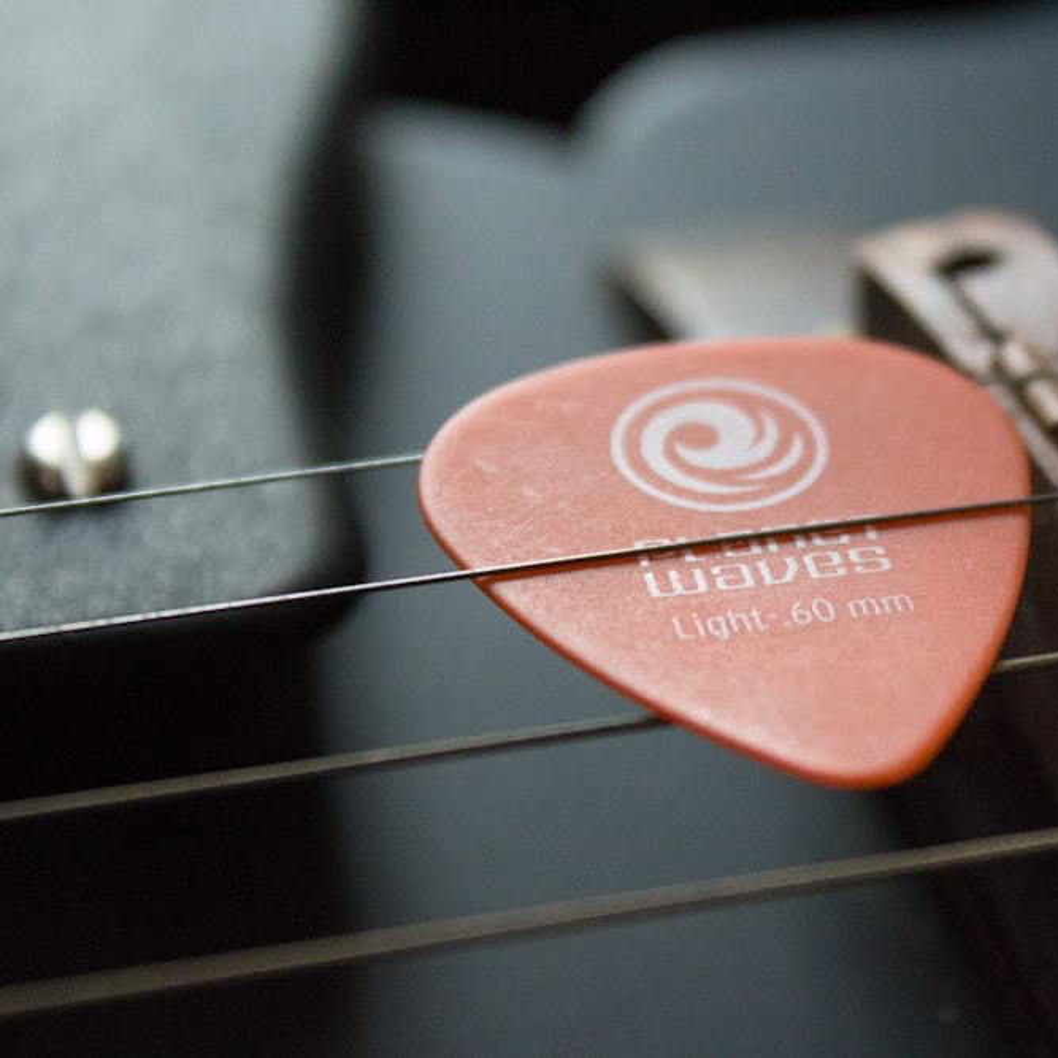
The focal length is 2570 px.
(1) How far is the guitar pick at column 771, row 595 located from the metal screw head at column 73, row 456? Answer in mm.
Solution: Roughly 34 mm.
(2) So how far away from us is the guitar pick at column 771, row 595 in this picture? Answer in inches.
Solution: It's about 4.4 in away.
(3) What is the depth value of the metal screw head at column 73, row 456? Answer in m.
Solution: It's 0.120 m away.
